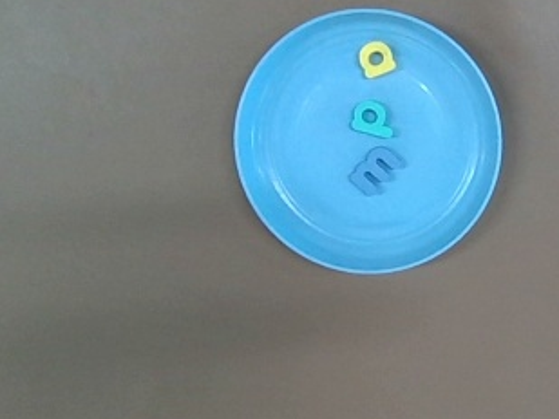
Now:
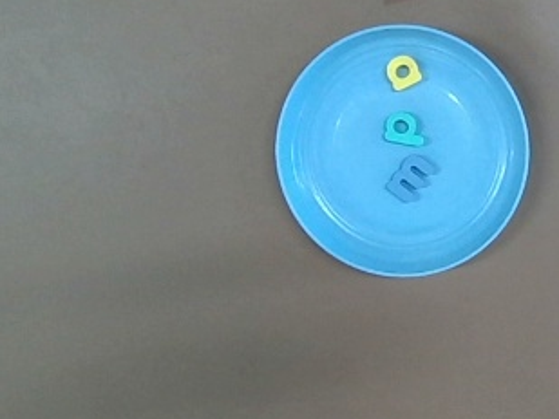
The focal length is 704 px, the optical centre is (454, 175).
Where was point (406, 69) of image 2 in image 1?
[379, 56]
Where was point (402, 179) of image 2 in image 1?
[366, 171]
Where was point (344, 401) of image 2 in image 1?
[288, 396]
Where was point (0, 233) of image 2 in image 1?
out of view
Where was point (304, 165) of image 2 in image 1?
[264, 148]
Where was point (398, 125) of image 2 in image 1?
[367, 114]
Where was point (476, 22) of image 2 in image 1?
[457, 13]
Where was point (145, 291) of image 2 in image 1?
[84, 267]
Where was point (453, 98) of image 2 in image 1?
[426, 91]
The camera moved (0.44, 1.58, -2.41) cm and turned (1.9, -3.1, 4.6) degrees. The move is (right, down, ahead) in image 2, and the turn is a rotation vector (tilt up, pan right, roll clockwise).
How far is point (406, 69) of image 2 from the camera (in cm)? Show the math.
Match in image 1: (379, 56)
Lens distortion: small
Corrected for the turn = (379, 56) rotated by (-1.9, 3.1, -4.6) degrees = (409, 85)
Parallax in y = 85 − 69 = 16 px
Pixels from centre = 85 − 175 = -90 px
Depth = (focal length × move down − pixels from centre × move ahead) / parallax = (704 × 1.58 − (-90) × (-2.41)) / 16 = (1112.32 − 216.9) / 16 = 895.42 / 16 = 56.0 cm
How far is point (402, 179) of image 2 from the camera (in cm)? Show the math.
Match in image 1: (366, 171)
Lens distortion: small
Corrected for the turn = (366, 171) rotated by (-1.9, 3.1, -4.6) degrees = (405, 200)
Parallax in y = 200 − 179 = 21 px
Pixels from centre = 200 − 175 = 25 px
Depth = (focal length × move down − pixels from centre × move ahead) / parallax = (704 × 1.58 − 25 × (-2.41)) / 21 = (1112.32 − (-60.25)) / 21 = 1172.57 / 21 = 55.8 cm
